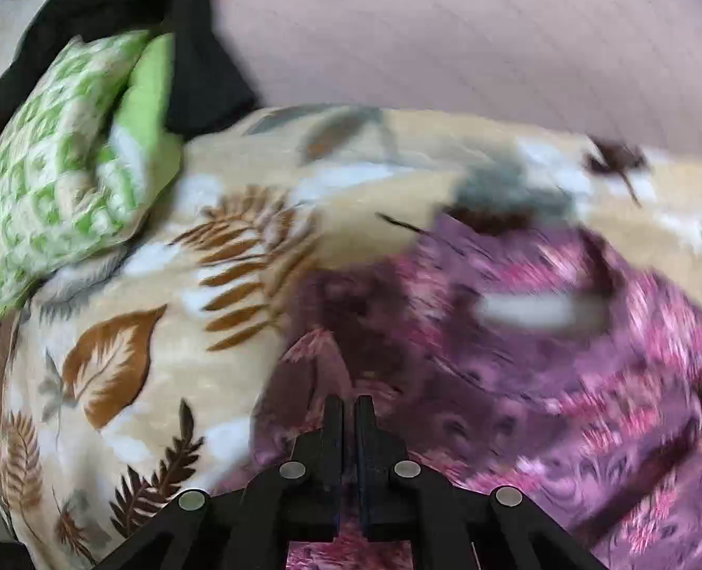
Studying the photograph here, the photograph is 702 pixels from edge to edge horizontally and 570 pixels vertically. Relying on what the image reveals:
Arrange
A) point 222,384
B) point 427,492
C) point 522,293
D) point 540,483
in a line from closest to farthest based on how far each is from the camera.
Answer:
point 427,492
point 540,483
point 522,293
point 222,384

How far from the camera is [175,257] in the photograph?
254 mm

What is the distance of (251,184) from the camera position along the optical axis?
25.1 cm

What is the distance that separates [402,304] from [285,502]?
0.387 ft

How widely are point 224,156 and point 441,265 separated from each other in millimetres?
201

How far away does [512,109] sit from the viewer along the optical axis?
16.9cm

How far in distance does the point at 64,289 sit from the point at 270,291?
29.8 cm

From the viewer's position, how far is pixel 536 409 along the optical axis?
0.13 meters

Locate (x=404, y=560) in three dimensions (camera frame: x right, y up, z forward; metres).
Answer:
(0.027, -0.131, 0.112)

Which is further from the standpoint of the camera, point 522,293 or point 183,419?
point 183,419

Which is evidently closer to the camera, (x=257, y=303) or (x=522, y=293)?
(x=522, y=293)

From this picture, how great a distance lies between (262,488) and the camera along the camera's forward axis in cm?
6.4

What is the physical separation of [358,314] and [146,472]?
0.21 meters

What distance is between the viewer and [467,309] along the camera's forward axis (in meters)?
0.15

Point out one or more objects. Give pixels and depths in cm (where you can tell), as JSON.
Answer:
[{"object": "blanket", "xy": [214, 287], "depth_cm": 22.6}, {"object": "pink wall", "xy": [499, 35]}, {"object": "black cloth", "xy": [130, 9]}]

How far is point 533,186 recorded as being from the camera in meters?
0.18

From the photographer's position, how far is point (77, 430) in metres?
0.23

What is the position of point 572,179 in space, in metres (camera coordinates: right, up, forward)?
(0.142, 0.073, 0.166)
